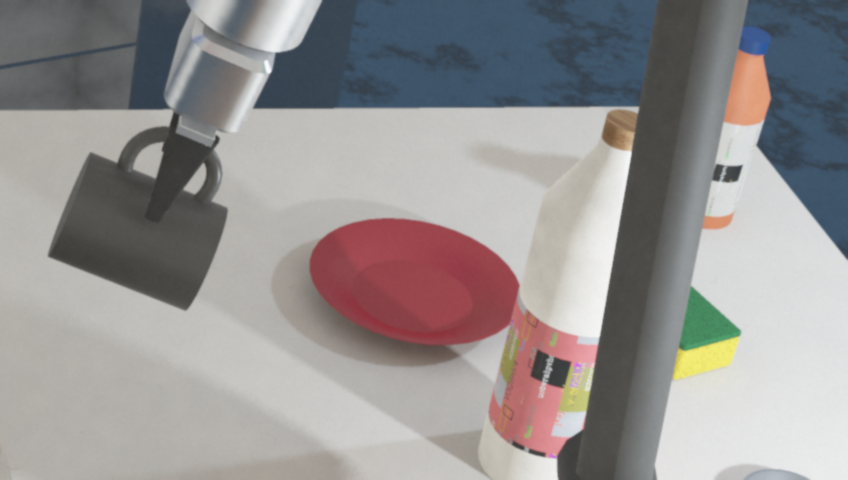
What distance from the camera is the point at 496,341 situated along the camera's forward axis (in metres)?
1.75

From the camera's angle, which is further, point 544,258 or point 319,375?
point 319,375

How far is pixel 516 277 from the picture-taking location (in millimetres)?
1793

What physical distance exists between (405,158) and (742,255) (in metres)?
0.33

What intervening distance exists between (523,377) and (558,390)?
0.092 feet

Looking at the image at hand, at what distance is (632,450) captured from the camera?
135.7cm

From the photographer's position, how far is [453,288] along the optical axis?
1.79 metres

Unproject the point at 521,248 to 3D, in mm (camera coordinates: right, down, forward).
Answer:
(87, 8, 1872)

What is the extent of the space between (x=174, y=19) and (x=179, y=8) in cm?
2.2

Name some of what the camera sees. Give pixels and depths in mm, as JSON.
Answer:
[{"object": "bottle", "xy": [558, 313], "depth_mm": 1497}, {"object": "mug", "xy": [133, 241], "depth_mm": 1251}]

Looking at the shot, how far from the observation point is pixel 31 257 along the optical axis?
5.656 feet

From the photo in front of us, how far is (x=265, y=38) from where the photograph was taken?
45.97 inches

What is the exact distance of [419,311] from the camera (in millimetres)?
1755

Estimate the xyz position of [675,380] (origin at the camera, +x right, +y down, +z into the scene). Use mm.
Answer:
(210, 117, 1747)

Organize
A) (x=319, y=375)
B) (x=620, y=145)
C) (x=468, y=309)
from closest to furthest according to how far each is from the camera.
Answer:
(x=620, y=145)
(x=319, y=375)
(x=468, y=309)

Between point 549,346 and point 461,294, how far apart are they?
0.28 meters

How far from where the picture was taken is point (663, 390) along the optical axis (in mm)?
1338

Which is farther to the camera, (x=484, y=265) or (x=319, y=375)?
(x=484, y=265)
